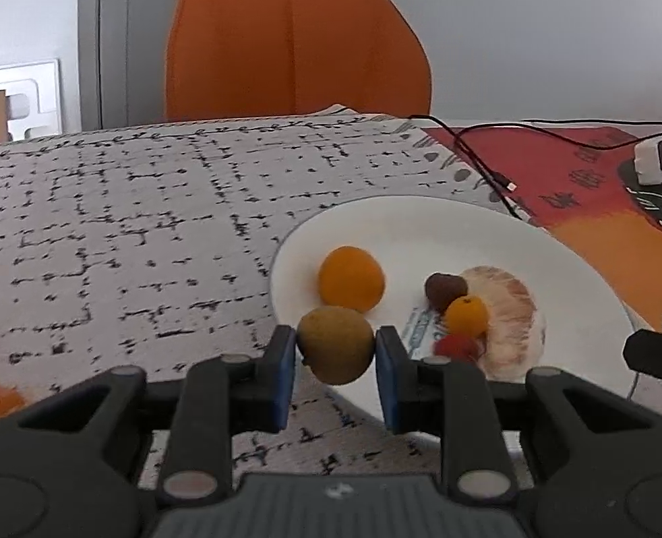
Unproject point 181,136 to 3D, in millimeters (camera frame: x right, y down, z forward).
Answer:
(-148, -128, 465)

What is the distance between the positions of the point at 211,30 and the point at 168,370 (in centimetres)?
57.0

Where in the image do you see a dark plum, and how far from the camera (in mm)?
[445,288], 285 mm

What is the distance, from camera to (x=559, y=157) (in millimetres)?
581

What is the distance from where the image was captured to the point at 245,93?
713mm

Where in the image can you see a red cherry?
(455, 346)

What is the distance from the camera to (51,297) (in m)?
0.259

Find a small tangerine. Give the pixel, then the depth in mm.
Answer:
(466, 315), 267 mm

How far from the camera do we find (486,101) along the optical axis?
1.086m

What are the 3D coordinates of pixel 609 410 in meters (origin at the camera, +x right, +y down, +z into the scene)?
(0.050, 0.027, 0.079)

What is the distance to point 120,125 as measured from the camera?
5.139 ft

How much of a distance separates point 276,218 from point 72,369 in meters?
0.185

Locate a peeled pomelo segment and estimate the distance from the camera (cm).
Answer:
(509, 309), 27.7 cm

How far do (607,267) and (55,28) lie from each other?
1.612 meters

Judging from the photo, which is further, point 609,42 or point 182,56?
point 609,42

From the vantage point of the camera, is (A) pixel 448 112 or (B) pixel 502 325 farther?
(A) pixel 448 112

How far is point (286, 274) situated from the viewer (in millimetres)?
260

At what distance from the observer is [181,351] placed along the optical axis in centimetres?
25.1

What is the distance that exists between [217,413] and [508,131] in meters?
0.639

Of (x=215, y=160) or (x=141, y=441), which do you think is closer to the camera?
(x=141, y=441)

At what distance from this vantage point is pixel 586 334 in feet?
0.872
